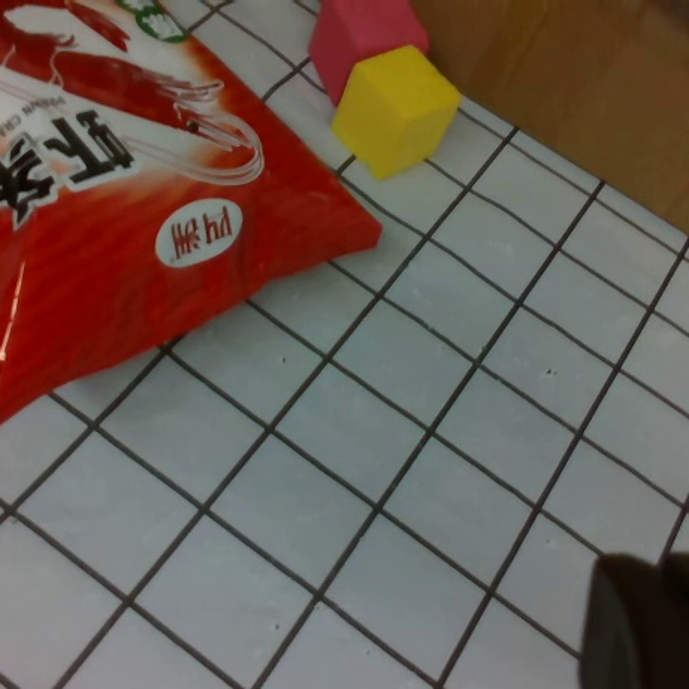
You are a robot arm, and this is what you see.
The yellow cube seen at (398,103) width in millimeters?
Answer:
47mm
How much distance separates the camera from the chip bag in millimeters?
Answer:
274mm
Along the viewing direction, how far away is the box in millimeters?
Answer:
373mm
